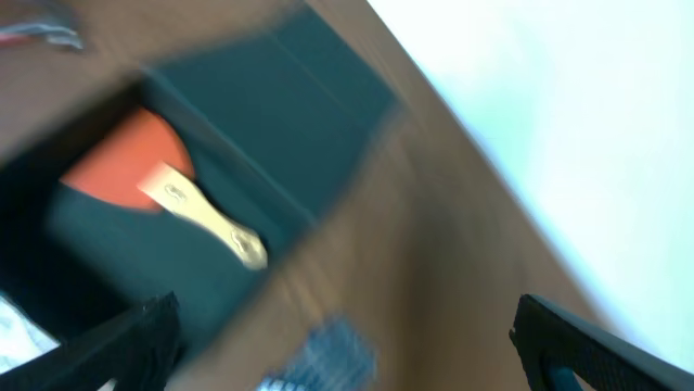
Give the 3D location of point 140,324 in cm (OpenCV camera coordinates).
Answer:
(-4.6, 2.9, 7.8)

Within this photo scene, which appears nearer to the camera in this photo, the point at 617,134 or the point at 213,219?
the point at 213,219

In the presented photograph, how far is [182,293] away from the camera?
0.328 metres

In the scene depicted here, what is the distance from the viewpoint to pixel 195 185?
34.9 cm

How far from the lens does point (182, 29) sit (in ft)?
1.287

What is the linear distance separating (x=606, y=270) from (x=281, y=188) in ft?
1.659

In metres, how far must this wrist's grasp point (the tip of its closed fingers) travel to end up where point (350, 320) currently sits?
0.311

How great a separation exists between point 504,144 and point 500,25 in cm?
16.6

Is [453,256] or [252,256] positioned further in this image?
[453,256]

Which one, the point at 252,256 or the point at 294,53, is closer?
the point at 252,256

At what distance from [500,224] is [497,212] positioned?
0.017 metres

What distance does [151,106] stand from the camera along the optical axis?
332mm

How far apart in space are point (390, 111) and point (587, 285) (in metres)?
0.395

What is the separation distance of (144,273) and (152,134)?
132 mm

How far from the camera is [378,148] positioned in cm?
44.7

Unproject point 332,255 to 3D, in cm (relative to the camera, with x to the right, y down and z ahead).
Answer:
(-1.3, 6.9, 39.6)

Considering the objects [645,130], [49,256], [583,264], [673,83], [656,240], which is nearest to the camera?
[49,256]

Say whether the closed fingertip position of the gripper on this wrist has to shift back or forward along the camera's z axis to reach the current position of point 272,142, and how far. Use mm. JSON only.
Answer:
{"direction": "forward", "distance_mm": 237}

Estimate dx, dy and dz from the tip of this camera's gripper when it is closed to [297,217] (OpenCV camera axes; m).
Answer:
(-0.041, -0.014, 0.221)

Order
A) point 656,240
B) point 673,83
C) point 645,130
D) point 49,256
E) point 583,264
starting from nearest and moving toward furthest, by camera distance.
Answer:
1. point 49,256
2. point 673,83
3. point 645,130
4. point 656,240
5. point 583,264

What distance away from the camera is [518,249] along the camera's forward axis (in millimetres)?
492

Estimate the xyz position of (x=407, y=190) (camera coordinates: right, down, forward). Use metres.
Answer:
(0.081, -0.004, 0.449)

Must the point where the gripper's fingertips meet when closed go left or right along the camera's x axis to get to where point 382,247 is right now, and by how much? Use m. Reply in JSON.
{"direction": "right", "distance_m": 0.046}

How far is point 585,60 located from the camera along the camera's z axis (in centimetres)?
35.4

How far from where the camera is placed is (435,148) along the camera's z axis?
0.479 meters

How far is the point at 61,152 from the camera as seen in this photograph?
0.963ft

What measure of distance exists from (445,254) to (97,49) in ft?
1.482
